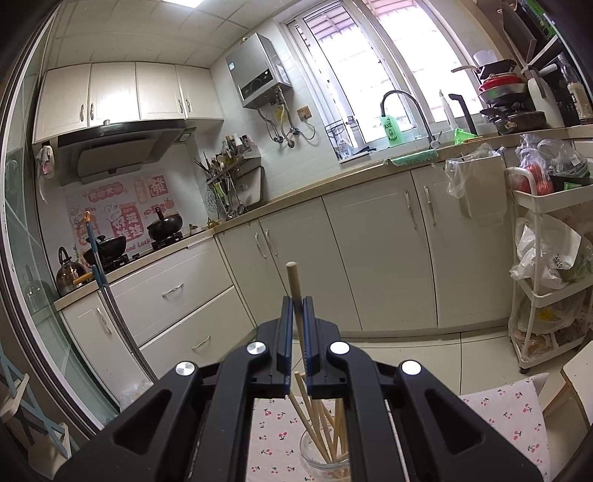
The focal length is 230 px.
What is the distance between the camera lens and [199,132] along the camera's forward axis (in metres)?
1.696

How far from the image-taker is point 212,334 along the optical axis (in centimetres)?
119.4

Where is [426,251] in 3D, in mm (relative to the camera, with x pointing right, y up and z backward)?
(479, -11, -756)

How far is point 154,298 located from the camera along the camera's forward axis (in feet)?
3.158

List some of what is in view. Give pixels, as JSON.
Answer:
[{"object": "jar", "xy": [326, 456]}, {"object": "white storage trolley", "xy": [545, 300]}]

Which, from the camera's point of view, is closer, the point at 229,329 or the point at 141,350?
the point at 141,350

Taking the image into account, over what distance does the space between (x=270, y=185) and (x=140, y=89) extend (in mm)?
1308

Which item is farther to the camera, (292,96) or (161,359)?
(292,96)

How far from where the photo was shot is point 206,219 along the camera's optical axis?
6.247 ft

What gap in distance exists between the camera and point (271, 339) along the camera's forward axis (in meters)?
0.088

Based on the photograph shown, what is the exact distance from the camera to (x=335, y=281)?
3.358 ft

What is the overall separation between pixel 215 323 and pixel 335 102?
63.76 inches

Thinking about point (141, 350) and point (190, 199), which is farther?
point (190, 199)

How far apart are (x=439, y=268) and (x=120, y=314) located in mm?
1209

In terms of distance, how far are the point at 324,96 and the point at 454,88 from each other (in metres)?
0.890

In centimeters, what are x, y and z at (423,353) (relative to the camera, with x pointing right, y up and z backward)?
(54.5, -45.7, -80.5)

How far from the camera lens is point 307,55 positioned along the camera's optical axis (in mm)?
1245

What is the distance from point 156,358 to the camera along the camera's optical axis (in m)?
0.885
